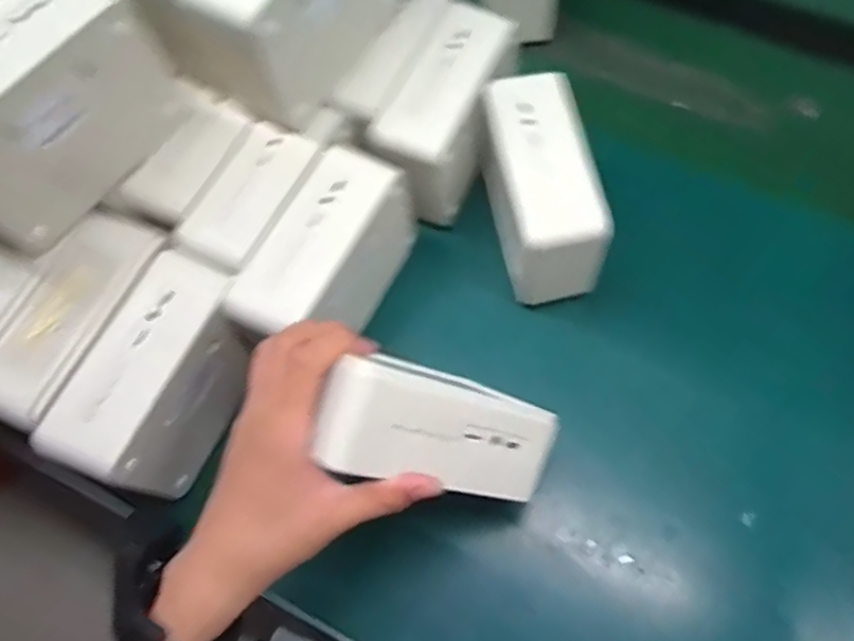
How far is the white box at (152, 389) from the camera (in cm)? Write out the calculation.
Edges: (228, 278), (90, 477)
Physical span ≈ 15.9 cm
Span in pixels = √((228 − 90)² + (477 − 278)²) = 242 px
Focal length ≈ 660 px
Distance from the camera = focal length × physical span / span in pixels = 660 × 15.9 / 242 = 43.4 cm
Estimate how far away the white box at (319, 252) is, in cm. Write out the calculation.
Edges: (388, 163), (266, 334)
Physical span ≈ 14.9 cm
Span in pixels = √((388 − 266)² + (334 − 163)²) = 210 px
Distance from the camera = focal length × physical span / span in pixels = 660 × 14.9 / 210 = 46.8 cm
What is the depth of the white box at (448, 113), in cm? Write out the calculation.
Edges: (500, 15), (421, 219)
Physical span ≈ 16.9 cm
Span in pixels = √((500 − 421)² + (219 − 15)²) = 219 px
Distance from the camera = focal length × physical span / span in pixels = 660 × 16.9 / 219 = 50.9 cm
